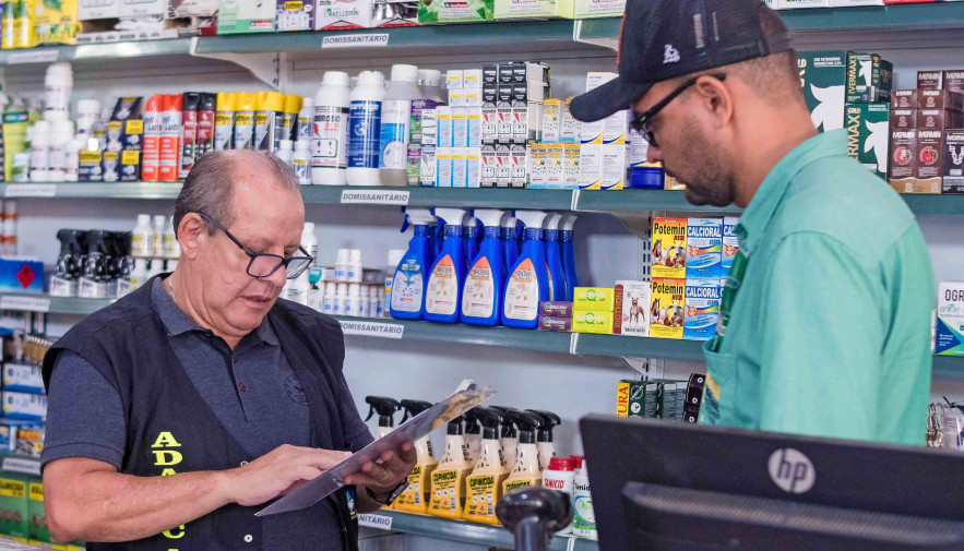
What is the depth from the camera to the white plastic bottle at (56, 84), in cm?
410.5
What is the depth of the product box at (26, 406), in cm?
418.8
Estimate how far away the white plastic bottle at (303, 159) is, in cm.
344.1
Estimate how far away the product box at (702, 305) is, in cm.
281.4
